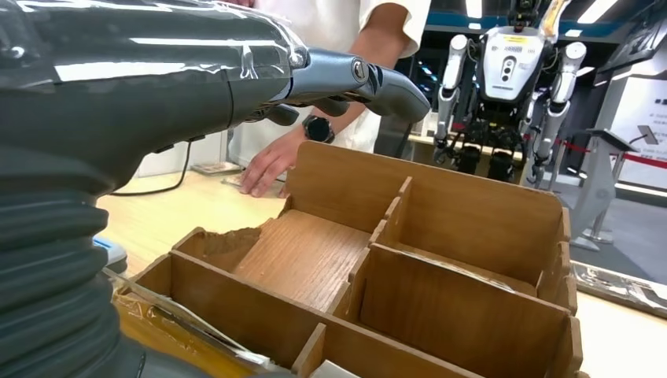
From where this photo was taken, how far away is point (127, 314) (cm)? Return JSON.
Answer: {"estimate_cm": 15.6}
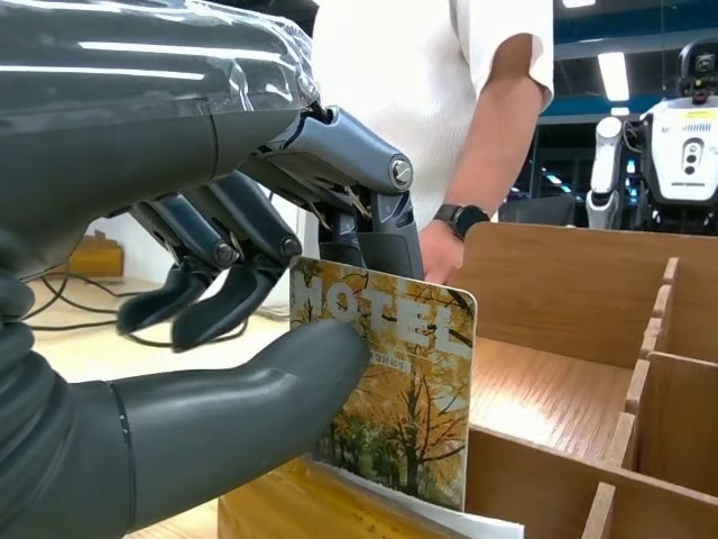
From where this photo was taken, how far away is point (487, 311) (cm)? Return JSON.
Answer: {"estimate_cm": 24.3}
